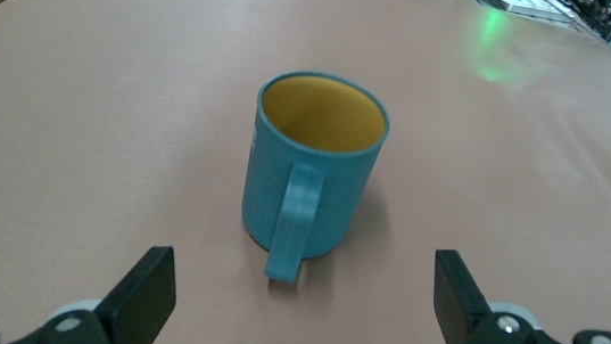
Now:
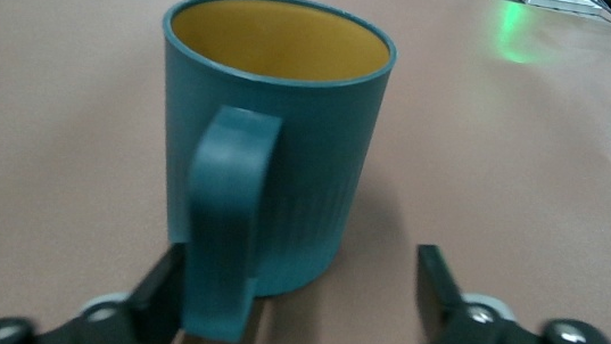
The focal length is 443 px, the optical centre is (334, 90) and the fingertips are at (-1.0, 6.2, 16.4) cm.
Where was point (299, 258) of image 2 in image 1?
[324, 238]
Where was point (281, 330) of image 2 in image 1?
[313, 277]
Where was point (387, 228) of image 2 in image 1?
[377, 217]
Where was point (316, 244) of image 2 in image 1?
[334, 231]
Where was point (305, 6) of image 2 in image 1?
[336, 80]
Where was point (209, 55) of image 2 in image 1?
[283, 127]
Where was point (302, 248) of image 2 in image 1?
[326, 233]
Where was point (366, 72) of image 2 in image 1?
[372, 142]
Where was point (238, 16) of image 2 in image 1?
[292, 87]
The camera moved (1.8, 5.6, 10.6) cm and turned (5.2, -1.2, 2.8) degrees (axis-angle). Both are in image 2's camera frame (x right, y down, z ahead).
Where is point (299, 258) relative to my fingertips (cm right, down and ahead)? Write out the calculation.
Same point in image 1: (324, 238)
Lens distortion: small
With the camera's turn undone = (324, 238) rotated by (-5.2, 1.2, -2.8) degrees = (342, 284)
Shift in x = 342 - 299 = 43 px
Pixels from centre = 342 - 334 = 8 px
Depth = (focal length * move right - pixels from centre * move ahead) / shift = (443 * 1.8 - 8 * 10.6) / 43 = (797.4 - 84.8) / 43 = 712.6 / 43 = 16.6 cm
Right of the camera = (x - centre x) * depth / focal length = (299 - 334) * 16.6 / 443 = -1.3 cm
Down from the camera = (y - centre y) * depth / focal length = (258 - 90) * 16.6 / 443 = 6.3 cm
Offset = (right, down, depth) - fingertips = (-1.3, 6.3, 16.6) - (-1.0, 6.2, 16.4) = (-0.3, 0.1, 0.2) cm
Between the fingers? yes
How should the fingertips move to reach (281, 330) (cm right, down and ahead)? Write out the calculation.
Same point in image 1: (313, 277)
Lens distortion: small
With the camera's turn undone = (313, 277) rotated by (-5.2, 1.2, -2.8) degrees = (332, 327)
Shift in x = 332 - 281 = 51 px
Pixels from centre = 332 - 334 = -2 px
Depth = (focal length * move right - pixels from centre * move ahead) / shift = (443 * 1.8 - (-2) * 10.6) / 51 = (797.4 - (-21.2)) / 51 = 818.6 / 51 = 16.1 cm
Right of the camera = (x - centre x) * depth / focal length = (281 - 334) * 16.1 / 443 = -1.9 cm
Down from the camera = (y - centre y) * depth / focal length = (330 - 90) * 16.1 / 443 = 8.7 cm
Offset = (right, down, depth) - fingertips = (-1.9, 8.7, 16.1) - (-1.0, 6.2, 16.4) = (-0.9, 2.5, -0.3) cm
Between the fingers? no
